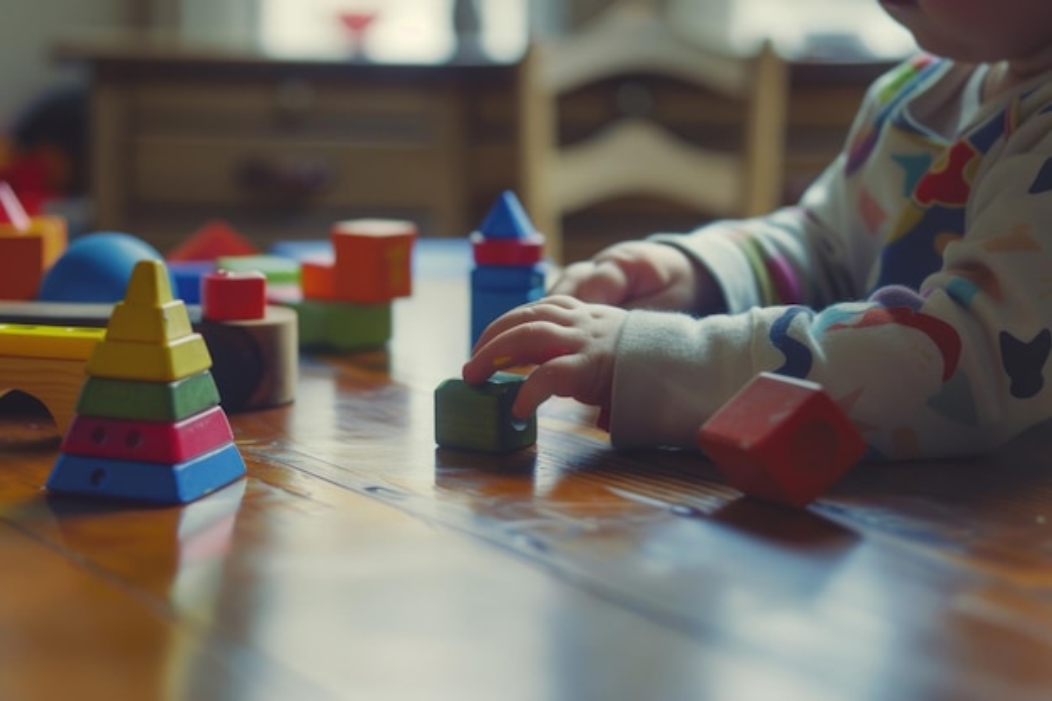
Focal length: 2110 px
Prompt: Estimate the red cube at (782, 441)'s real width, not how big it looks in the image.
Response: about 4.7cm

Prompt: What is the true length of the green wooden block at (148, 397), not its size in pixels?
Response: about 5.2cm

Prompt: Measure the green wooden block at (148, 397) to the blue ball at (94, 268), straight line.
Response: about 31.8cm

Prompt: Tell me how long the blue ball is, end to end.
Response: about 6.4cm

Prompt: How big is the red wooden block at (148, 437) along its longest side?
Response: about 6.4cm

